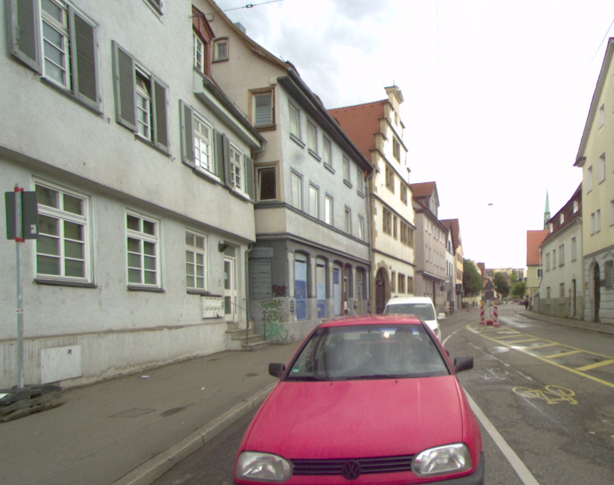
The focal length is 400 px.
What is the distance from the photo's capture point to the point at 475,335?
45.3 ft

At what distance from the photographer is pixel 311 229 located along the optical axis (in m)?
17.1

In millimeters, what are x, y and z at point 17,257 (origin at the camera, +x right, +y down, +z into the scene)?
(-4115, 339, 7301)

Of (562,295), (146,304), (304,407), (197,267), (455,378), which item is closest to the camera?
(304,407)

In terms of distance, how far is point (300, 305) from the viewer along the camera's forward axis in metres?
16.1

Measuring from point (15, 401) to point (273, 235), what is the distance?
9782 millimetres

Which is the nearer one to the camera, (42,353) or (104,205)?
(42,353)

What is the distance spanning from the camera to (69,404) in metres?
7.08

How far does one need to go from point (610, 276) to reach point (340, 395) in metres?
17.5

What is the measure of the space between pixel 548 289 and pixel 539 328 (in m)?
10.5

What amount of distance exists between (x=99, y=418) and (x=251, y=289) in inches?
365

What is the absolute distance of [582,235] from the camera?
18.1m

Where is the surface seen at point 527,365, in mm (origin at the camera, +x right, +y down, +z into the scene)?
(4724, 2605, 7517)

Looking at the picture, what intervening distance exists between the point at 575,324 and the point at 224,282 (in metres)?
14.7

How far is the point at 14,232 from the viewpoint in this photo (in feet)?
21.2

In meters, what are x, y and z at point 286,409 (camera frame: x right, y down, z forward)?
(-0.15, 1.30, 3.08)

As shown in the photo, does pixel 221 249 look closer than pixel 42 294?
No

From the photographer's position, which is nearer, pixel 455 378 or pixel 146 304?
pixel 455 378

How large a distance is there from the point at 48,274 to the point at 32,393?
196cm

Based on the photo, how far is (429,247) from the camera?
65.2 meters

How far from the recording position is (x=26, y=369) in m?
7.03

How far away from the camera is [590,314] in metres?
16.6

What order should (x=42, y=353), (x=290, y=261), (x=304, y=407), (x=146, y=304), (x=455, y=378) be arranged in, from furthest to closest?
(x=290, y=261) > (x=146, y=304) > (x=42, y=353) > (x=455, y=378) > (x=304, y=407)
